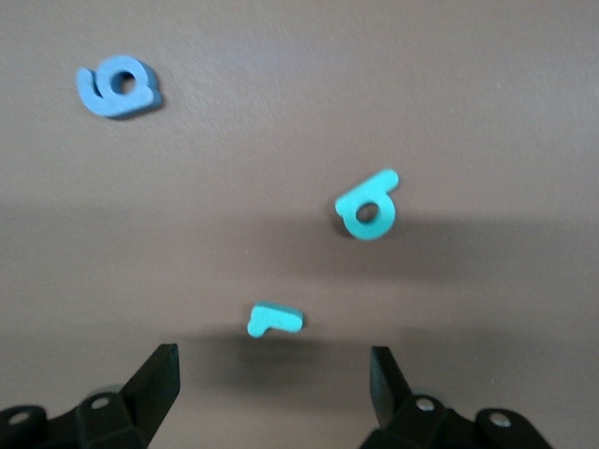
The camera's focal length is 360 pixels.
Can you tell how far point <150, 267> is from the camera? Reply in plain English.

The distance between the lens and point <150, 267> is 18.4 cm.

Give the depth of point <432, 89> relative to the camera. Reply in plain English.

The z-distance from the camera to point <432, 89> is 16.6 cm.

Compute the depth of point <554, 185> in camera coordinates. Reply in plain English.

From the viewpoint of this photo, point <554, 185> is 17.1 cm away.

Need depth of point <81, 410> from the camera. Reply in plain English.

Along the camera's viewing axis, point <81, 410> is 10.5 cm out.

